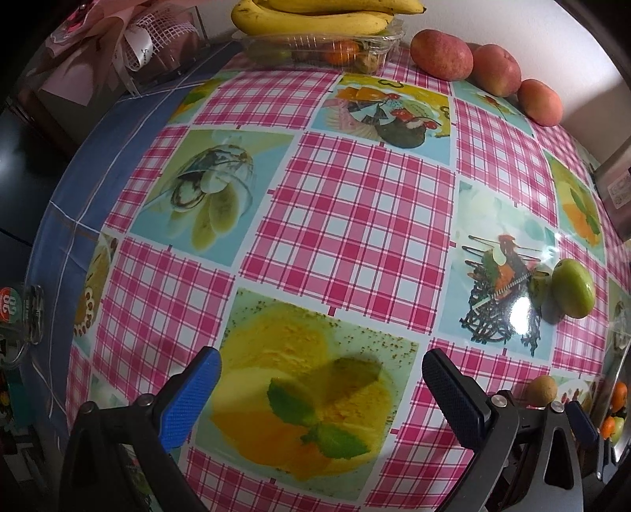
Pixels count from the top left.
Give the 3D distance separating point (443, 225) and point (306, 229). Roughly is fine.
~0.09 m

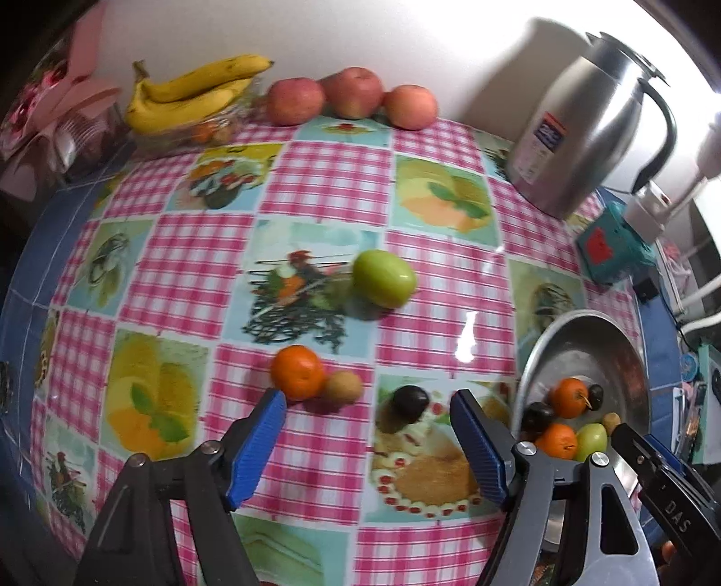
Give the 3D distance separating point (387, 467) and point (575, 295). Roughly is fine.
~0.26 m

